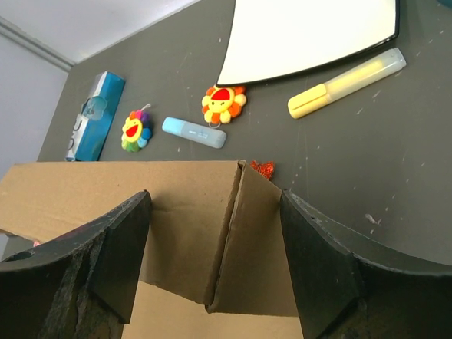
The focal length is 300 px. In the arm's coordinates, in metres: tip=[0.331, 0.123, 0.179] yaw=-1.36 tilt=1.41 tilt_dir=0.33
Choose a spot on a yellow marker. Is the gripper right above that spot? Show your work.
Yellow marker: at (388, 62)
Where the gripper would land: (216, 198)
Offset right in the picture ≈ 0.092 m
Offset up in the picture ≈ 0.161 m
Picture right, in the arm's axes = (cos(yaw), sin(yaw)) = (cos(-1.36), sin(-1.36)) = (0.209, -0.978)
Picture up, in the arm's axes = (-sin(yaw), cos(yaw)) = (0.978, 0.209)
Move = offset right × picture right + offset up × picture up = 0.092 × (0.209, -0.978) + 0.161 × (0.978, 0.209) = (0.177, -0.056) m
New position = tip + move = (0.331, 0.123) + (0.177, -0.056) = (0.508, 0.067) m
Distance to move = √(0.177² + (-0.056)²) = 0.186 m
Lined up (within 0.02 m)? 0.186 ≥ 0.02, so no
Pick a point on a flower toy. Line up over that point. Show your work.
Flower toy: at (222, 104)
Where the gripper would land: (216, 198)
Offset right in the picture ≈ -0.096 m
Offset up in the picture ≈ 0.191 m
Picture right, in the arm's axes = (cos(yaw), sin(yaw)) = (cos(-1.36), sin(-1.36)) = (0.209, -0.978)
Picture up, in the arm's axes = (-sin(yaw), cos(yaw)) = (0.978, 0.209)
Move = offset right × picture right + offset up × picture up = -0.096 × (0.209, -0.978) + 0.191 × (0.978, 0.209) = (0.167, 0.134) m
New position = tip + move = (0.331, 0.123) + (0.167, 0.134) = (0.498, 0.257) m
Distance to move = √(0.167² + 0.134²) = 0.214 m
Lined up already (within 0.02 m)? 0.214 ≥ 0.02, so no
